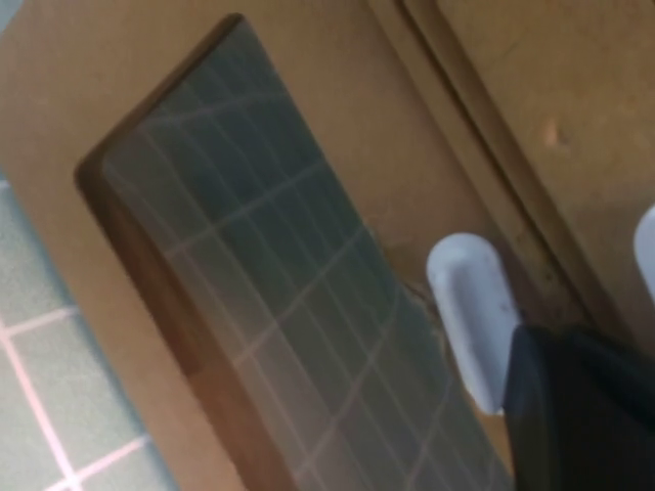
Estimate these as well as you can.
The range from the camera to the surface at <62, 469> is 19.6 cm.
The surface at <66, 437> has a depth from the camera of 20.1 cm.
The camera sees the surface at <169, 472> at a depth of 21.8 cm.
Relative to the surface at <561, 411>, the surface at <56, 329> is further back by 14.9 cm.
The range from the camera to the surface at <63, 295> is 22.3 cm.
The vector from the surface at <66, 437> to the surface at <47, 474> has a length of 1.3 cm.
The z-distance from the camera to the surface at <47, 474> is 19.2 cm.
